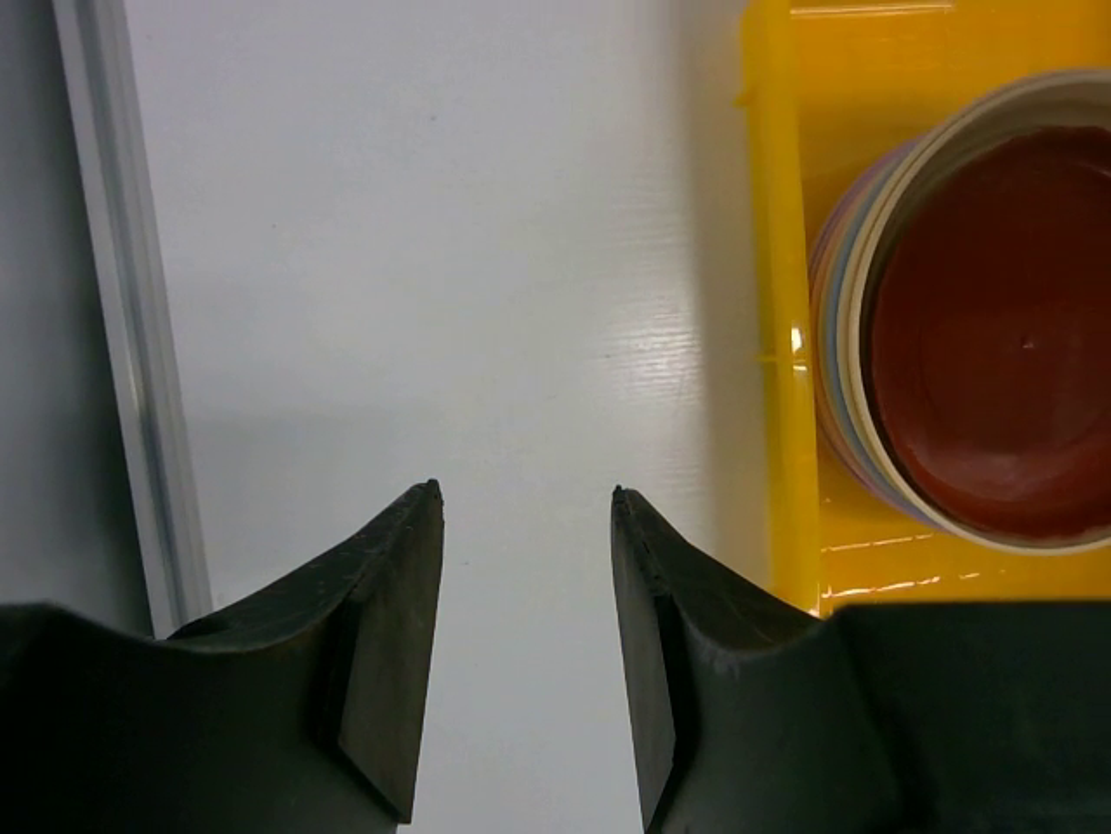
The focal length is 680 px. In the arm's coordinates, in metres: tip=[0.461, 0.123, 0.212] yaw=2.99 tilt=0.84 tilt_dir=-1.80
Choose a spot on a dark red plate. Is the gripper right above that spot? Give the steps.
Dark red plate: pixel (990, 329)
Going straight down, the gripper lands at: (513, 440)
Gap right in the picture ≈ 0.206 m
Gap up in the picture ≈ 0.051 m
Picture right, in the arm's axes = (cos(yaw), sin(yaw)) = (cos(2.99), sin(2.99)) = (-0.989, 0.151)
Picture up, in the arm's axes = (-sin(yaw), cos(yaw)) = (-0.151, -0.989)
Move = gap right × picture right + gap up × picture up = 0.206 × (-0.989, 0.151) + 0.051 × (-0.151, -0.989) = (-0.211, -0.019) m
New position = tip + move = (0.461, 0.123) + (-0.211, -0.019) = (0.250, 0.104) m
Distance to move = √((-0.211)² + (-0.019)²) = 0.212 m
Lined up (within 0.02 m)? 0.212 ≥ 0.02, so no
